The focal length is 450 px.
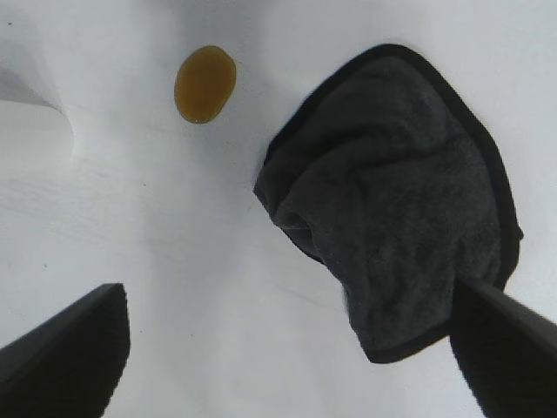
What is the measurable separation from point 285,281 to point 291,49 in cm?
15.4

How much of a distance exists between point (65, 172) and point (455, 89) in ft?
0.940

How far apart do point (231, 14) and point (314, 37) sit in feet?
0.199

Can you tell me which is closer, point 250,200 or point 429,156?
point 429,156

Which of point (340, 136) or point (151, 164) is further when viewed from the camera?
point (151, 164)

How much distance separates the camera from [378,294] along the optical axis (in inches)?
10.66

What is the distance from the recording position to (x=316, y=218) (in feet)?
0.797

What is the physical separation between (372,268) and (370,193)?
4.5 cm

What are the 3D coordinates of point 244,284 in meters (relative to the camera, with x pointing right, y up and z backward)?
(-0.025, -0.059, -0.312)

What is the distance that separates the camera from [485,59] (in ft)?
0.837

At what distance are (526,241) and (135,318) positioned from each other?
272 mm

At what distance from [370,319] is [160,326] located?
0.515ft

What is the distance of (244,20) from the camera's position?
29.9cm

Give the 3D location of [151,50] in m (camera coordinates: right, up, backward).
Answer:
(-0.093, 0.107, -0.321)

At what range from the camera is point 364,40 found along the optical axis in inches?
10.85

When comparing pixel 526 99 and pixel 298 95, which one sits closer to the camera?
pixel 526 99

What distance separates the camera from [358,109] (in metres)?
0.272

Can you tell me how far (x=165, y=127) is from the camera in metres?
0.322

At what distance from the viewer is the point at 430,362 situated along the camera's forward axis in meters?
0.278

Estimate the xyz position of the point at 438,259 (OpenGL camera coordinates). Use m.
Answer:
(0.090, -0.035, -0.258)

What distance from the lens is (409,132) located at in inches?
10.41
